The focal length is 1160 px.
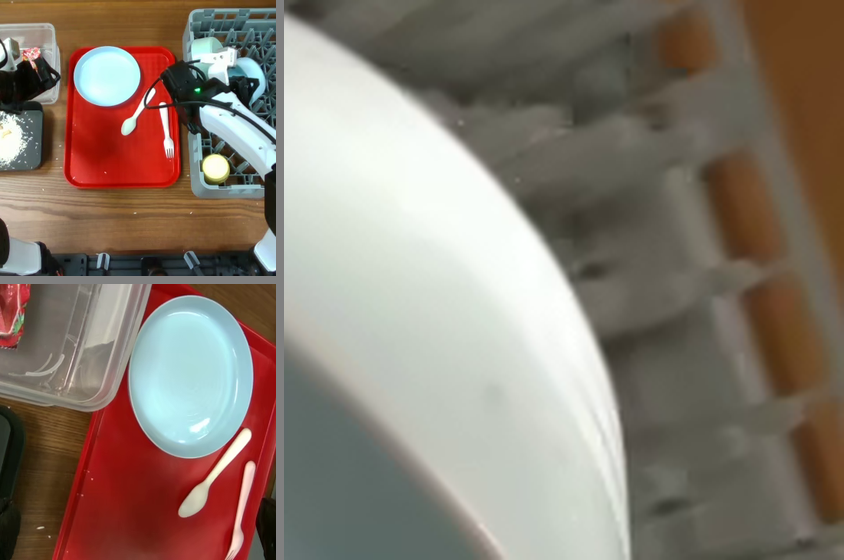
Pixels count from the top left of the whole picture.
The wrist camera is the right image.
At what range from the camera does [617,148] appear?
47.4 centimetres

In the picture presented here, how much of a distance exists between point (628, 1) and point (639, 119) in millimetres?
50

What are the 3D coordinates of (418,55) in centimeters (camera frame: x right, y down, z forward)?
(-5.1, -7.9, 40.7)

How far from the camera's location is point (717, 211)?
47.8 centimetres

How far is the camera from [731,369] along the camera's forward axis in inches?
18.20

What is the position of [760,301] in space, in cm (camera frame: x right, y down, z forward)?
(8.1, 0.8, 47.2)

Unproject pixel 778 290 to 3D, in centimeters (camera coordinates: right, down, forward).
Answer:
(8.8, 0.4, 46.9)

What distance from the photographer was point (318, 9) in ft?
1.214

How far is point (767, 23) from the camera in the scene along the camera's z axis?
62.4 centimetres

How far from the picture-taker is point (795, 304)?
0.466m

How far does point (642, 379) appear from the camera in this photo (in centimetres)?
47.5

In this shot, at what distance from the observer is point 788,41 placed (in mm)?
618

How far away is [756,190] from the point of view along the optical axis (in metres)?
0.471
